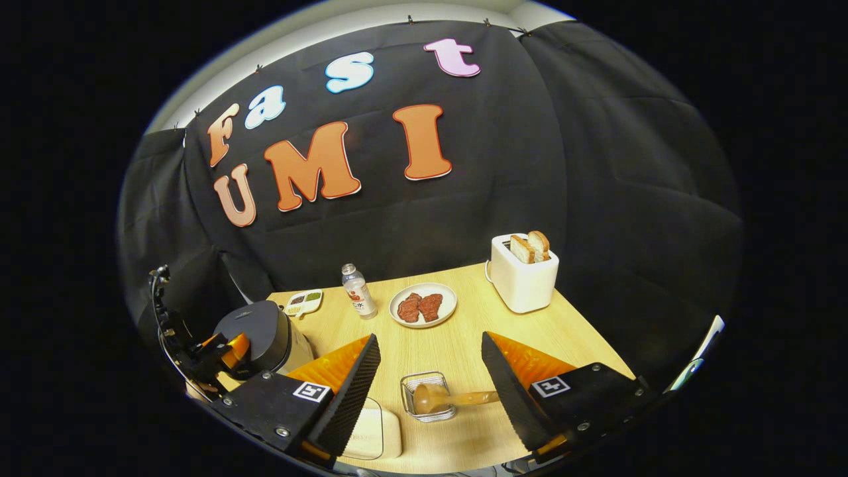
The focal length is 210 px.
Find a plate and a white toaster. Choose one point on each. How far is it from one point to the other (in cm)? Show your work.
Plate: pixel (425, 289), depth: about 63.7 cm
White toaster: pixel (522, 280), depth: about 41.5 cm
Offset in the image plane: about 21.9 cm
Depth offset = 63.7 - 41.5 = 22.2 cm
Distance = sqrt(offset in the image plane^2 + depth offset^2) = sqrt(21.9^2 + 22.2^2) = 31.2 cm
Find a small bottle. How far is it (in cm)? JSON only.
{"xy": [354, 285], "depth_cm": 52.6}
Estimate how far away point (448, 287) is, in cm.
60.2
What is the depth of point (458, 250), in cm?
77.2
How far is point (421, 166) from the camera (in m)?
0.654
